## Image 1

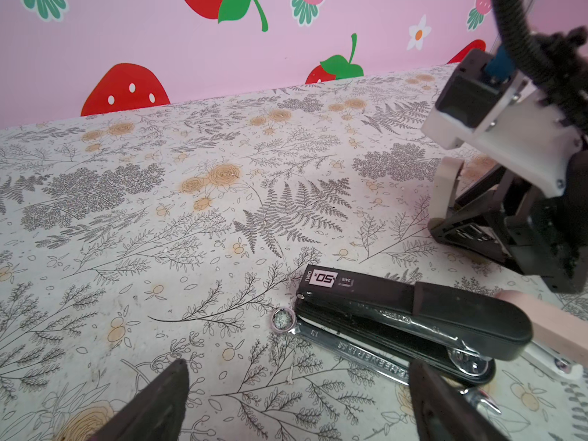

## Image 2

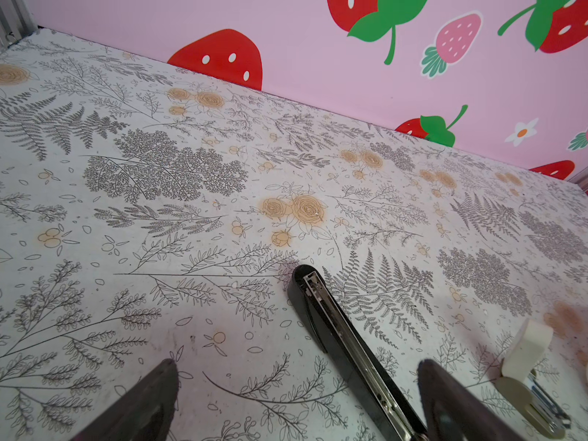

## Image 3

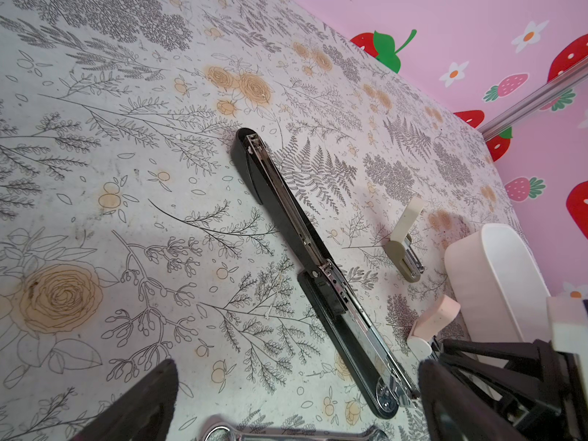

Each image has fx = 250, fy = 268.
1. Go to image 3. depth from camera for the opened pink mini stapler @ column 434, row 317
The camera is 0.241 m from the opened pink mini stapler @ column 434, row 317.
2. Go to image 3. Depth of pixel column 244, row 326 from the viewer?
It's roughly 0.196 m from the lens.
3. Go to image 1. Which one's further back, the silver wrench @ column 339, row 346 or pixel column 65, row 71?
Pixel column 65, row 71 is more distant.
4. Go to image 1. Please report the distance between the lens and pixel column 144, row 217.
It's 0.286 m away.
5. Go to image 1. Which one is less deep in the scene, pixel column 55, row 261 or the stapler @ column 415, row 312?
The stapler @ column 415, row 312, I think.
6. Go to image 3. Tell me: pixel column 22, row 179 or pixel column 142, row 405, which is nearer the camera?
Pixel column 142, row 405 is nearer the lens.
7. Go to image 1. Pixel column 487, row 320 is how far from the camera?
Depth: 0.140 m.
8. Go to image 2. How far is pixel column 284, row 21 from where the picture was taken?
It's roughly 0.398 m from the lens.
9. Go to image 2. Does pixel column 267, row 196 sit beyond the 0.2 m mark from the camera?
yes
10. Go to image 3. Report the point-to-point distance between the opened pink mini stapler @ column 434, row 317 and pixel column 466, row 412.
About 0.206 m apart.
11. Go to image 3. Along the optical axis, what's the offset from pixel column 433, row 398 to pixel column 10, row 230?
Pixel column 10, row 230 is 0.073 m farther back.
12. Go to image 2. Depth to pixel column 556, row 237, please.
0.421 m, roughly.
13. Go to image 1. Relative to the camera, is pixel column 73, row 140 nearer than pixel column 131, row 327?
no
